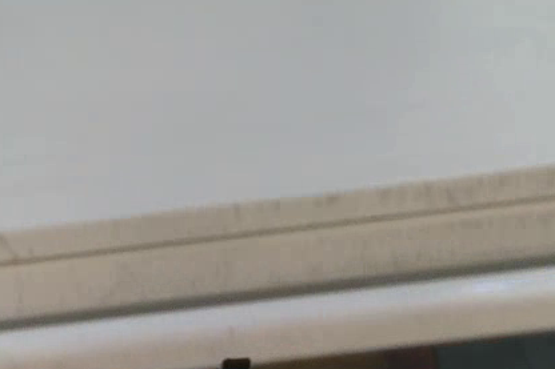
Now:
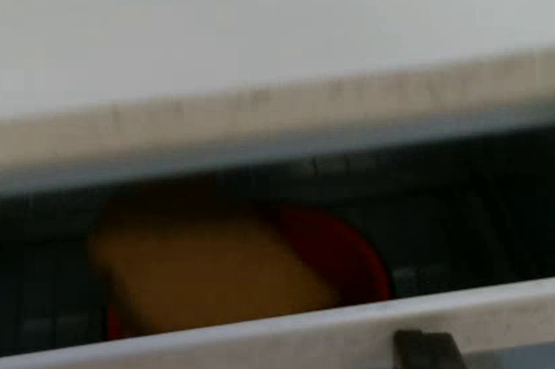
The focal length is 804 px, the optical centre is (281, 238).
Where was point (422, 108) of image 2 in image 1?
[442, 208]
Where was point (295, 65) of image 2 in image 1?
[355, 179]
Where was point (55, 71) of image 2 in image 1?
[194, 181]
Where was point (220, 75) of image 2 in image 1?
[304, 184]
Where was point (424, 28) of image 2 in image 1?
[445, 154]
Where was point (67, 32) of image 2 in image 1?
[200, 154]
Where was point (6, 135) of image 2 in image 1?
[163, 223]
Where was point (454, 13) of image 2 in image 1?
[466, 144]
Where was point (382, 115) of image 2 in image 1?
[414, 212]
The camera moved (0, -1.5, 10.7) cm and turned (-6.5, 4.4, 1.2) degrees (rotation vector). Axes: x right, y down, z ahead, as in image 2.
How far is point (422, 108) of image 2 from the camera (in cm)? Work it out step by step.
In image 1: (442, 208)
Lens distortion: small
Without the rotation = (442, 208) rotated by (6.5, -4.4, -1.2) degrees = (378, 114)
Shift in x = 378 - 422 = -44 px
Pixels from centre = 378 - 281 = 97 px
Depth = (focal length * move right - pixels from centre * move ahead) / shift = (804 * 0 - 97 * 10.7) / (-44) = (0 - 1037.9) / (-44) = -1037.9 / (-44) = 23.6 cm
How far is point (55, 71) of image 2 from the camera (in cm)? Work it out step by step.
In image 1: (194, 181)
Lens distortion: small
Without the rotation = (194, 181) rotated by (6.5, -4.4, -1.2) degrees = (127, 89)
Shift in x = 127 - 55 = 72 px
Pixels from centre = 127 - 281 = -154 px
Depth = (focal length * move right - pixels from centre * move ahead) / shift = (804 * 0 - (-154) * 10.7) / 72 = (0 - (-1647.8)) / 72 = 1647.8 / 72 = 22.9 cm
